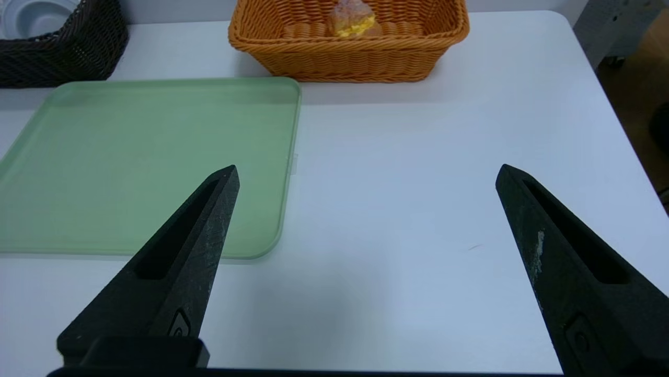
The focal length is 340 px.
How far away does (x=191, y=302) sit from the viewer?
0.262ft

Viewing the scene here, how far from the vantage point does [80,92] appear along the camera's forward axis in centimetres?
50.3

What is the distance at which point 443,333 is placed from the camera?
0.997 ft

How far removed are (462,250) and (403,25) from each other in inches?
13.84

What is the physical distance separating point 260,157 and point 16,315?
0.960ft

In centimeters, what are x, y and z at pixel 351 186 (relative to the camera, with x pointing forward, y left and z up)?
(39.0, -1.6, 0.5)

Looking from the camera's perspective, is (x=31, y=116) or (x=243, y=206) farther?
(x=31, y=116)

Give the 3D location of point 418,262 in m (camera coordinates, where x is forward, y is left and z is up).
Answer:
(0.339, -0.081, -0.072)

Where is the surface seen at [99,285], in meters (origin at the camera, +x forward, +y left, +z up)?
(0.349, 0.248, -0.098)

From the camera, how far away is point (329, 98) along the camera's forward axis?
18.25 inches

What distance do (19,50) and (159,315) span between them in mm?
550

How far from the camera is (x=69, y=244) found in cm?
37.4

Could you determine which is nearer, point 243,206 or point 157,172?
point 243,206

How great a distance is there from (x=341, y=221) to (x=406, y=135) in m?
0.141

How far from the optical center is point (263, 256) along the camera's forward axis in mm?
354

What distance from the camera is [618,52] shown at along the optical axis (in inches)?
52.47

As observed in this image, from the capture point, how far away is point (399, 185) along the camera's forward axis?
1.268 feet

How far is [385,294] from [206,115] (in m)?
0.331

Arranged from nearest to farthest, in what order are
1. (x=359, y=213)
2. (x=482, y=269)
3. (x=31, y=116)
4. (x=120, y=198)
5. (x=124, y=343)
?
(x=124, y=343)
(x=482, y=269)
(x=359, y=213)
(x=120, y=198)
(x=31, y=116)

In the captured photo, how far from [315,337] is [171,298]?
0.265 meters

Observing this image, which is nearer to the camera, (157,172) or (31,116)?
(157,172)

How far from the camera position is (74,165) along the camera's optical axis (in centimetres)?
43.2

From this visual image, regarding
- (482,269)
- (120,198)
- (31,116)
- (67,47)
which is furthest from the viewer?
(31,116)
